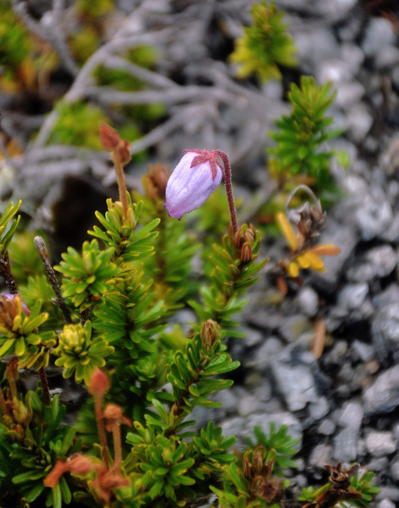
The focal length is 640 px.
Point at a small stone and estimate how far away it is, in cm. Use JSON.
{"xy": [294, 379], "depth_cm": 10.1}
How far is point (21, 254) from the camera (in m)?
0.108
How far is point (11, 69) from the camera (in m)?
0.142
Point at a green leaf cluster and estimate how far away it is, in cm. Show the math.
Position in the image: (306, 137)
Opposite edges: (307, 76), (321, 198)
Size in the image = √((321 - 307)² + (198 - 76)²) = 123 px
Real size ≈ 2.2 cm
Distance from the camera = focal length × real size / size in the image = 640 × 2.2 / 123 = 11.4 cm
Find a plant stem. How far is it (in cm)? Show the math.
Position in the image: (52, 278)
Opposite edges: (36, 236), (69, 323)
Size in the image = √((69 - 36)² + (323 - 236)²) = 93 px
Real size ≈ 1.2 cm
Distance from the camera = focal length × real size / size in the image = 640 × 1.2 / 93 = 8.3 cm
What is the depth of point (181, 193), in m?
0.087
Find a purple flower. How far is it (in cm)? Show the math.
Position in the image: (192, 182)
Opposite edges: (170, 216), (213, 151)
Size in the image = √((213 - 170)² + (216 - 151)²) = 78 px
Real size ≈ 1.1 cm
Distance from the camera = focal length × real size / size in the image = 640 × 1.1 / 78 = 9.0 cm
